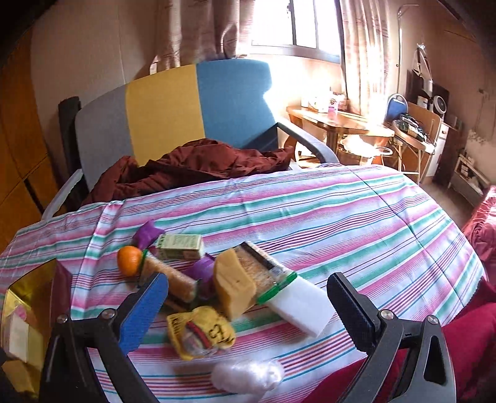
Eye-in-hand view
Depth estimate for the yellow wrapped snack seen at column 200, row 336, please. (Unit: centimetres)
Estimated at 15.5 centimetres.
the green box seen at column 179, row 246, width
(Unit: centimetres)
Something like 4.0 centimetres.
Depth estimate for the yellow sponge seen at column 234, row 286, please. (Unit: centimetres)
Approximately 18.8 centimetres.
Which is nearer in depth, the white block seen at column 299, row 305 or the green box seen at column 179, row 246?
Should be the white block.
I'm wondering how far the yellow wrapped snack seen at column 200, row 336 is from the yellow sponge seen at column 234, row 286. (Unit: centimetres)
My estimate is 6.4 centimetres.
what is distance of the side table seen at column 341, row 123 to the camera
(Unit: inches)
It's 31.6 inches away.
